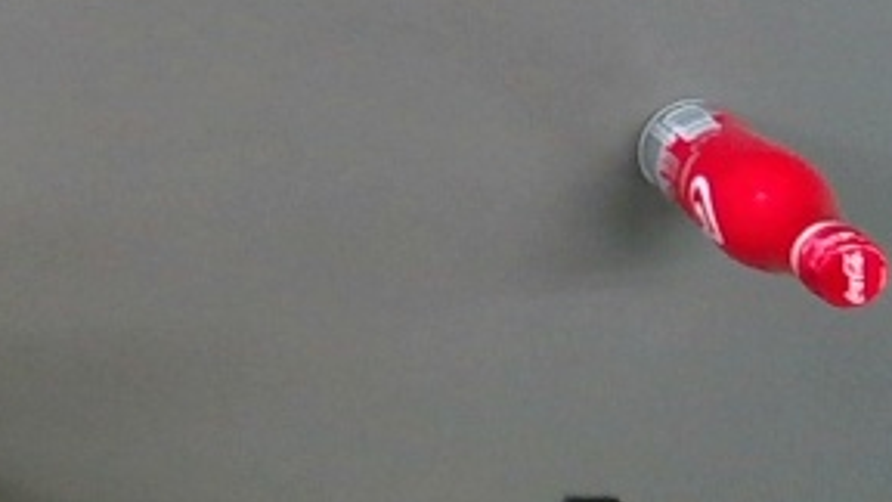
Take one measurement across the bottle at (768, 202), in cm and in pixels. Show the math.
True span ≈ 4.9 cm
Edges: (726, 248), (806, 162)
Span in pixels = √((806 - 726)² + (248 - 162)²) = 117 px
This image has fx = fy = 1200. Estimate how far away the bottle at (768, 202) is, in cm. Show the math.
Distance = focal length · true span / span in pixels = 1200 · 4.9 / 117 = 50.3 cm
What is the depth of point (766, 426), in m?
0.636
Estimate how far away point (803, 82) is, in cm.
59.7
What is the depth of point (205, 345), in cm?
62.3
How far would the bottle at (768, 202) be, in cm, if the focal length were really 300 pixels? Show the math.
Distance = focal length · true span / span in pixels = 300 · 4.9 / 117 = 12.6 cm
